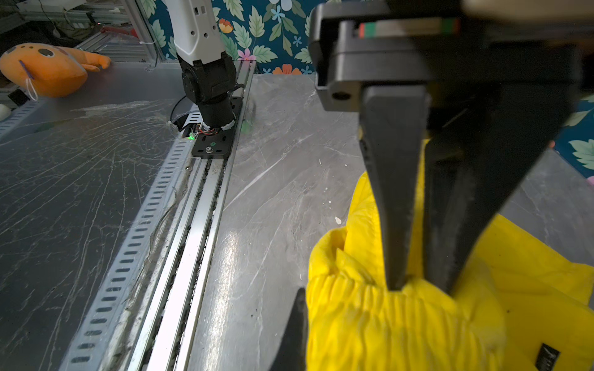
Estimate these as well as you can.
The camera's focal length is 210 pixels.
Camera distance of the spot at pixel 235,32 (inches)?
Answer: 24.3 in.
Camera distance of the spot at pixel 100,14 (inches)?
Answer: 32.3 in.
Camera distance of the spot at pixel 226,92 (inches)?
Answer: 16.3 in.
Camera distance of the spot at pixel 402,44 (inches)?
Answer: 2.5 in.
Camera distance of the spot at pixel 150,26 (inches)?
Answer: 23.2 in.
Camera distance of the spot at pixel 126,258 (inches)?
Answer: 11.3 in.
